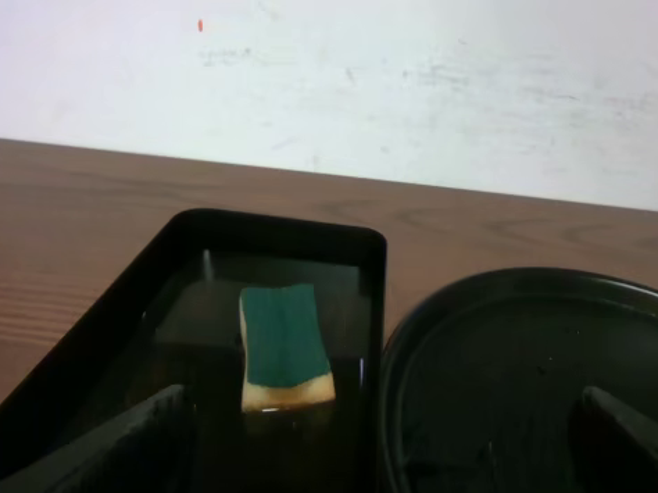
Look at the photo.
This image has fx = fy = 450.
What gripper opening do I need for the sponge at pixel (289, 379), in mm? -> about 50 mm
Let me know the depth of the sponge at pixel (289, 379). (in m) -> about 0.270 m
